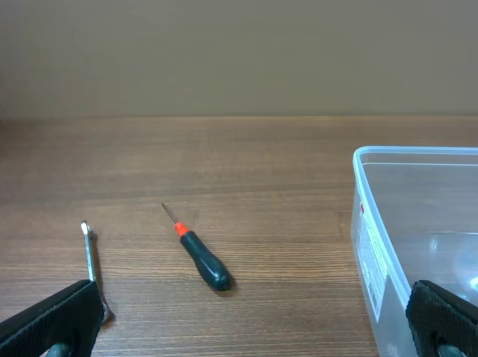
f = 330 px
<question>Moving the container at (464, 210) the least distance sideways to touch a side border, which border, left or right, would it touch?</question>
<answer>Right</answer>
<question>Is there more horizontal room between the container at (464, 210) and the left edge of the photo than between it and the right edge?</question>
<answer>Yes</answer>
